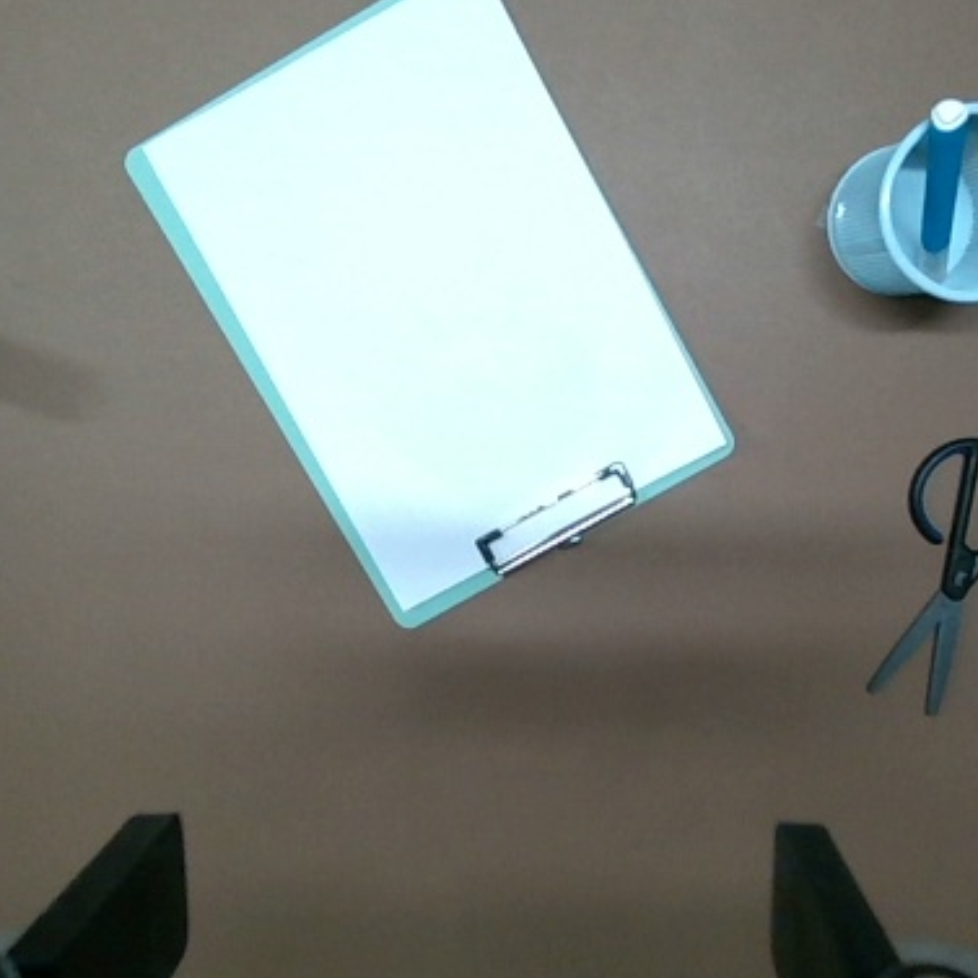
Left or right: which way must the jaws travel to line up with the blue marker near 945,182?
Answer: right
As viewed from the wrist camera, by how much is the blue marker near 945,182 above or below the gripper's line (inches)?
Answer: up 6.4 inches
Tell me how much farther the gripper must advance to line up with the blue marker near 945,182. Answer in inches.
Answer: 12.8 inches
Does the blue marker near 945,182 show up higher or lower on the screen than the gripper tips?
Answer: higher
